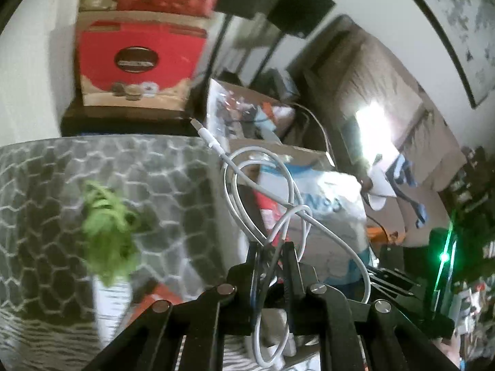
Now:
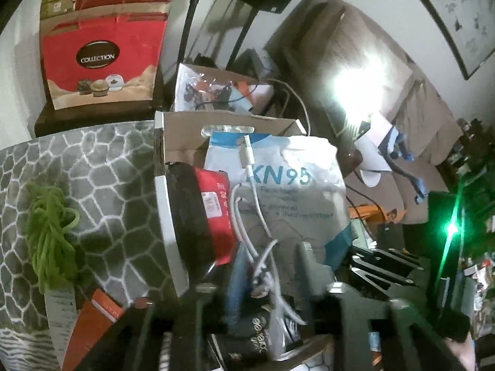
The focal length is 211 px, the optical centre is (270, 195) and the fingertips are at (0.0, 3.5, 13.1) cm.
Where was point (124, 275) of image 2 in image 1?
[183, 274]
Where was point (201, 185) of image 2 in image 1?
[259, 203]
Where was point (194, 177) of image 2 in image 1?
[253, 196]
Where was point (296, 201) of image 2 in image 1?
[328, 224]
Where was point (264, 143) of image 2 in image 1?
[305, 174]
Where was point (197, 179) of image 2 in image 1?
[255, 198]
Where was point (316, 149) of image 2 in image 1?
[346, 185]
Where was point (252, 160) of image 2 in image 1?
[293, 186]
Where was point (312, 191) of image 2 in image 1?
[342, 218]
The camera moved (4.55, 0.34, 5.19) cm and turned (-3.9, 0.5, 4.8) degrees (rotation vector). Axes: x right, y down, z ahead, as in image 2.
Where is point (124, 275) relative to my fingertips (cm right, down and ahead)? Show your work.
Match in image 1: (183, 274)
Lens distortion: too large to triangulate
Depth by eye: about 14.7 cm
Right of the camera: about -13.1 cm
Down from the camera: about 7.3 cm
From the fingertips = (right, down, depth) - fingertips = (-13.1, 7.3, 14.7) - (0.0, 3.5, 13.1) = (-13.1, 3.8, 1.6) cm
Between the fingers? no
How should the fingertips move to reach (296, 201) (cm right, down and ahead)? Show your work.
Match in image 1: (328, 224)
Lens distortion: too large to triangulate
Depth by eye: about 21.9 cm
Right of the camera = (x - centre x) * depth / focal length = (296 - 270) * 21.9 / 211 = 2.7 cm
Down from the camera = (y - centre y) * depth / focal length = (201 - 195) * 21.9 / 211 = 0.6 cm
From the fingertips = (right, down, depth) - fingertips = (2.7, 0.6, 21.9) - (0.0, 3.5, 13.1) = (2.7, -2.9, 8.8) cm
Between the fingers? no
